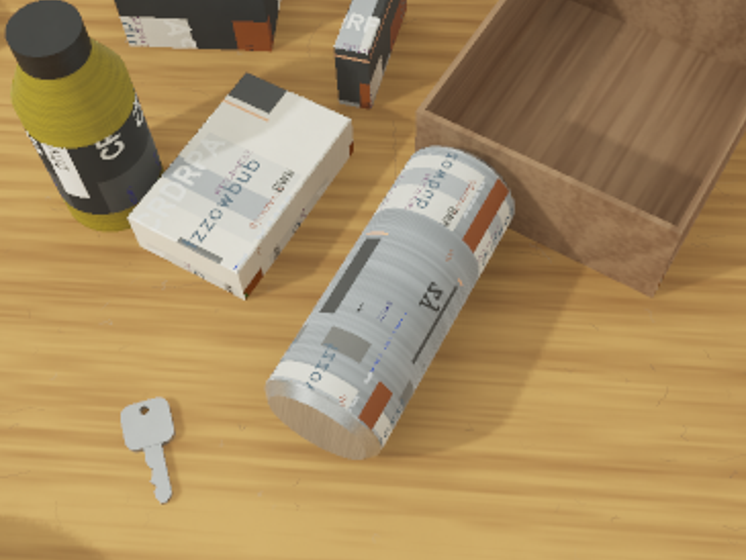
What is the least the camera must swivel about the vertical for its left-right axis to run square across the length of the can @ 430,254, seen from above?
32 degrees

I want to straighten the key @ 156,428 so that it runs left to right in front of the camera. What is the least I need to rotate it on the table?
73 degrees

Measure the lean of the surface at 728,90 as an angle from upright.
90 degrees

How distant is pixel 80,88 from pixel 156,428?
143 millimeters

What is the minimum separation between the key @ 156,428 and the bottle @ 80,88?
91 millimeters

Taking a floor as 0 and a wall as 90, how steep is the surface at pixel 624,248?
90 degrees

